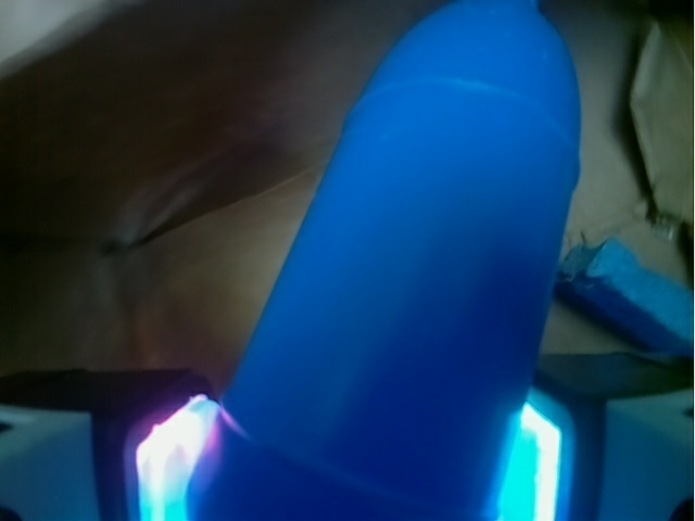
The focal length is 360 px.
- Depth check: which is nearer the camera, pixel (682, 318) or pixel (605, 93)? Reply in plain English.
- Pixel (682, 318), I think.
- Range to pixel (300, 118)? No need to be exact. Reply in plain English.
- It's 134 mm away.
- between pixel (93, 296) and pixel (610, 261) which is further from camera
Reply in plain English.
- Pixel (93, 296) is the farther one.
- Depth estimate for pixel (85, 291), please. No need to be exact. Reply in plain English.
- Estimated at 154 mm.
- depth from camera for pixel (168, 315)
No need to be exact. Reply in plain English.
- That's 149 mm.
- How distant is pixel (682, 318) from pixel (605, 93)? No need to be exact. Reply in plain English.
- About 85 mm, straight-line.
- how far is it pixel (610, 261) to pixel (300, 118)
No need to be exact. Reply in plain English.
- Roughly 112 mm in a straight line.
